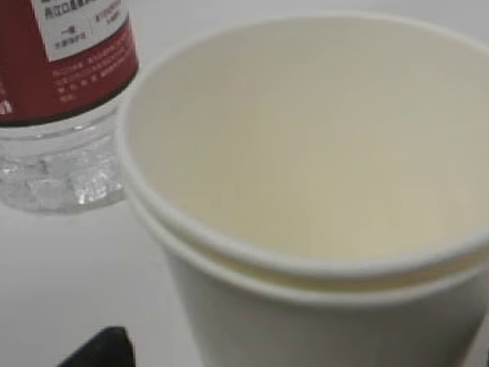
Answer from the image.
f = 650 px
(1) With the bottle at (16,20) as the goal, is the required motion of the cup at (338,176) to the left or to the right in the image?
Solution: Left
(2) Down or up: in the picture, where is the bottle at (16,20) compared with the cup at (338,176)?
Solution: Up
